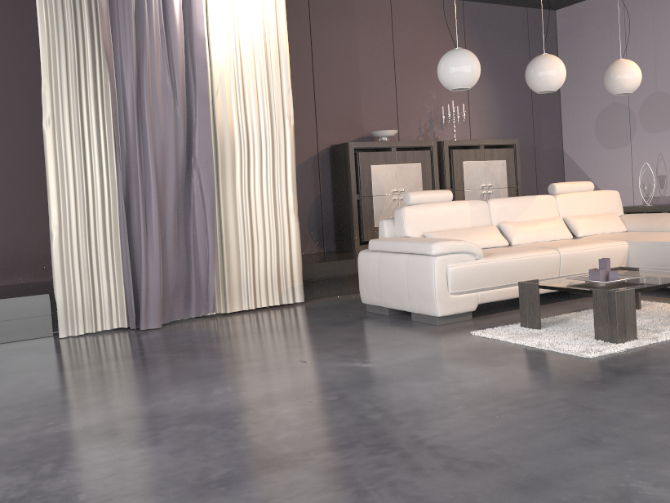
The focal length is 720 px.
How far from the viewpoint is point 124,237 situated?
5.09 meters

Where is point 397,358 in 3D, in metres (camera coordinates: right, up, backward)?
(0.32, -0.55, -3.76)

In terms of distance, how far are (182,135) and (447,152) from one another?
3.27 metres

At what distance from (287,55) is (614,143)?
441 centimetres

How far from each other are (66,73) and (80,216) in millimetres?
994

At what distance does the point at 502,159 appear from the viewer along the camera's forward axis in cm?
792

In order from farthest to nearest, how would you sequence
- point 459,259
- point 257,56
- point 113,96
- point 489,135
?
1. point 489,135
2. point 257,56
3. point 113,96
4. point 459,259

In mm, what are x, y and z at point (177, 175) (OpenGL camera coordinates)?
(-1146, 551, -5258)

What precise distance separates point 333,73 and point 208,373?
4.39 m

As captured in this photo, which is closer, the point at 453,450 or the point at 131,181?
the point at 453,450

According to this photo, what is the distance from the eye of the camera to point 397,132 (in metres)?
7.72

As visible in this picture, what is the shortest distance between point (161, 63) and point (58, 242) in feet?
4.74

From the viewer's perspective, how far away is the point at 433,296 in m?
4.55

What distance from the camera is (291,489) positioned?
7.12 feet

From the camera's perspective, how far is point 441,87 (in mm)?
7987

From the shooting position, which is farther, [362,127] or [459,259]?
[362,127]

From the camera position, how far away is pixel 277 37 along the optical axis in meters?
5.71

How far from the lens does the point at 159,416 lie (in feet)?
9.85

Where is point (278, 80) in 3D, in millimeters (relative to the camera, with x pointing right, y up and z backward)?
(-451, 1369, -5732)

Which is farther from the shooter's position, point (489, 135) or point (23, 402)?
point (489, 135)

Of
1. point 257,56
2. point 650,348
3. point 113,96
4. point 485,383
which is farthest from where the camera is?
point 257,56

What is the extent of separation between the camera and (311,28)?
7160mm

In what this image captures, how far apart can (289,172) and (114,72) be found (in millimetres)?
1558
